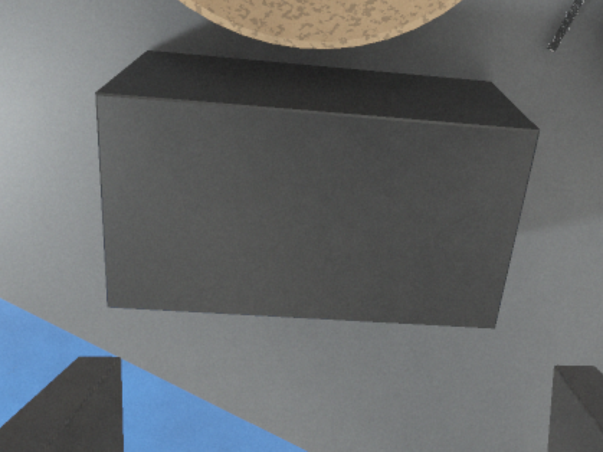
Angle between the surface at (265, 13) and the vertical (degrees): 38
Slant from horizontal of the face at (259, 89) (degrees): 90
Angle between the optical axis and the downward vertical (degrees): 27
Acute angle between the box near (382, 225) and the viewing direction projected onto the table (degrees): 89
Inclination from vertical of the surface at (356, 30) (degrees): 36
